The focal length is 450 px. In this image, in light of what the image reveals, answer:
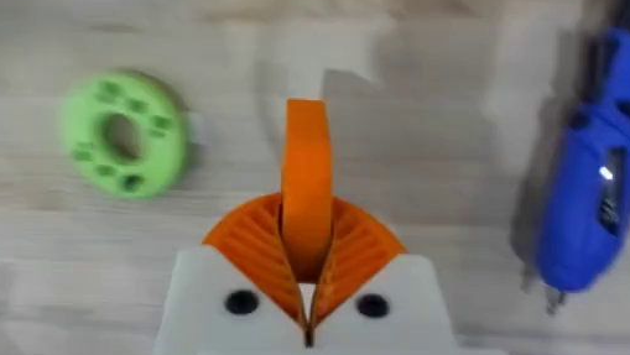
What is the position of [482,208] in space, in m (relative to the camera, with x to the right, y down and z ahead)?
(0.117, 0.022, 0.322)

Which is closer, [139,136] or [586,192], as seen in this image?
[586,192]

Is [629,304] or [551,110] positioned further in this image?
[629,304]

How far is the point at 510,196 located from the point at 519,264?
53 millimetres

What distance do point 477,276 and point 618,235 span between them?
3.76 inches

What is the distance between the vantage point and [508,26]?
282 millimetres

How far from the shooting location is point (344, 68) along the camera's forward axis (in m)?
0.300

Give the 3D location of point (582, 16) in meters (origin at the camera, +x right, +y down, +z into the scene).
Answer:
(0.159, -0.096, 0.277)

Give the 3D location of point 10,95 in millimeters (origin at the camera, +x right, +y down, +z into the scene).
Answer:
(-227, -61, 329)

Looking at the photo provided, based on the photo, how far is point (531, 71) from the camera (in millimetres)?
290

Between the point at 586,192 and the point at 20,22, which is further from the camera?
the point at 20,22

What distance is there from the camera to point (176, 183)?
340 millimetres

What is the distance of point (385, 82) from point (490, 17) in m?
0.072

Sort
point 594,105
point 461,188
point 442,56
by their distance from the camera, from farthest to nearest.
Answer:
point 461,188
point 442,56
point 594,105

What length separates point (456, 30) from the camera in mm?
286

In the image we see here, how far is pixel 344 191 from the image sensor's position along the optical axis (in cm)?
32.8

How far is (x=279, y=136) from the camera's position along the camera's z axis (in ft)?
1.048

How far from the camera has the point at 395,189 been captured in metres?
0.324

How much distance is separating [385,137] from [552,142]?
108mm

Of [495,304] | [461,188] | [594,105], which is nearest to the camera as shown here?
[594,105]

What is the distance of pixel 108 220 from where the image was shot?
0.357 m

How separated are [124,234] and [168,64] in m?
0.144

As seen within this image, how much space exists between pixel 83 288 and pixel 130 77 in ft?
0.658
